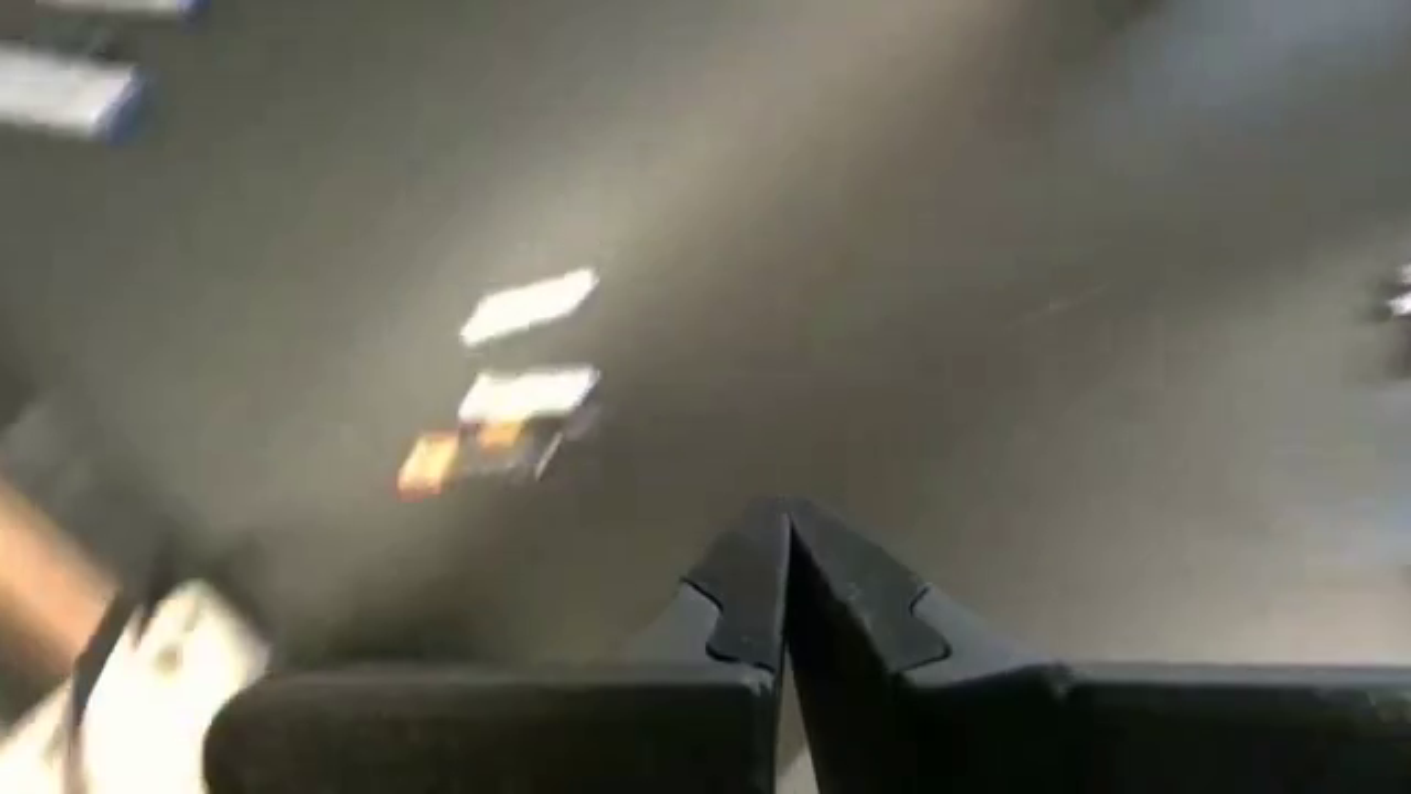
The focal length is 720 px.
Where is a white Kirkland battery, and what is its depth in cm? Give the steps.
Location: (67, 95)
Endpoints: (60, 134), (74, 58)
Apparent size = sqrt((74 - 60)**2 + (134 - 58)**2) = 77 px
Actual size ~ 2.6 cm
Depth = focal length * actual size / apparent size = 720 * 2.6 / 77 = 24.3 cm
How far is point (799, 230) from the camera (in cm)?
28.7
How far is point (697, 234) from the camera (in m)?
0.281
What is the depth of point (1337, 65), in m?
0.322
